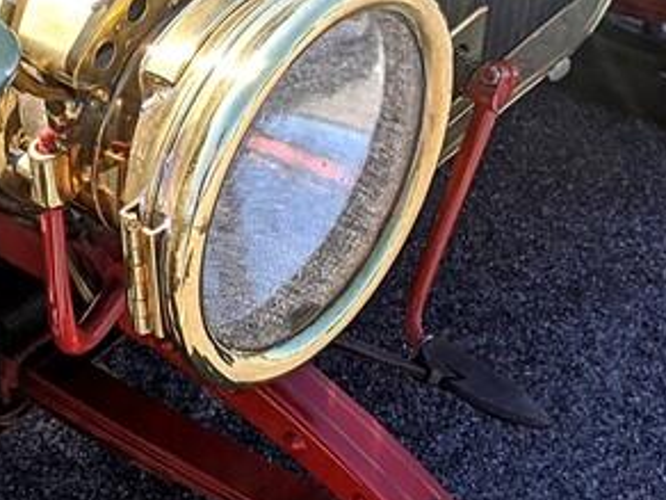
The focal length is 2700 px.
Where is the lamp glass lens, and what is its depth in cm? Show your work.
Position in the image: (315, 181)
Opposite edges: (229, 350), (398, 17)
Size in the image = sqrt((398 - 229)^2 + (350 - 17)^2) = 373 px
True size ≈ 20.7 cm
Depth = focal length * true size / size in the image = 2700 * 20.7 / 373 = 149.8 cm
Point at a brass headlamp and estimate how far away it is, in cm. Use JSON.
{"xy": [217, 113], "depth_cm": 137.6}
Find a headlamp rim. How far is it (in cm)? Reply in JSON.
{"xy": [224, 126], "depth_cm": 137.4}
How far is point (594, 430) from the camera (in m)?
2.09
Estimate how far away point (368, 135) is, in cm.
152.2
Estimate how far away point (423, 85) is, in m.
1.51
